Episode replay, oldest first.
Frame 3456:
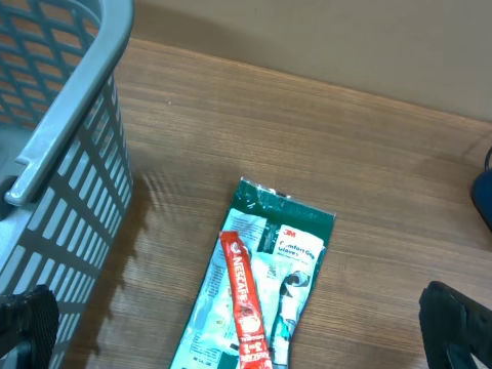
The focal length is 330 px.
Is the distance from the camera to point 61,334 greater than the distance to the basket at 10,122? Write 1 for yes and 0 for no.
0

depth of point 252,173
474 mm

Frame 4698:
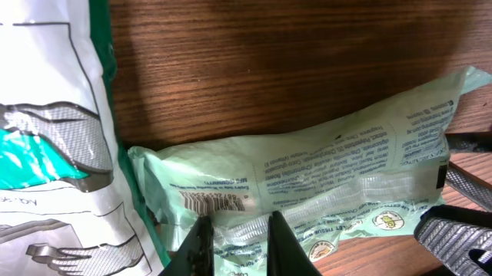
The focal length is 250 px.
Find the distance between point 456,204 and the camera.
199 mm

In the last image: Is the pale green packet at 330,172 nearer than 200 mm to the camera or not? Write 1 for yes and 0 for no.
1

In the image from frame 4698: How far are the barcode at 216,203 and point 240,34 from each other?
58 mm

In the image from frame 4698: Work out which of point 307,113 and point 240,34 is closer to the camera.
point 240,34

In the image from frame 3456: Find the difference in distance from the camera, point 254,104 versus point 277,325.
144 mm

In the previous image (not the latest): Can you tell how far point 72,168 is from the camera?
217 mm

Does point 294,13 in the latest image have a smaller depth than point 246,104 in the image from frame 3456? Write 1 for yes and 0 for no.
1

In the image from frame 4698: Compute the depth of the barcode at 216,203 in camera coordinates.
90 mm

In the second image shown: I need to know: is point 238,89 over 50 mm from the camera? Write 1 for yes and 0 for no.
1

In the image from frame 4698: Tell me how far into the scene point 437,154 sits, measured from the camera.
97 mm

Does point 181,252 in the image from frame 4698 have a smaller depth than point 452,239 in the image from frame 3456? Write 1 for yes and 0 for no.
1

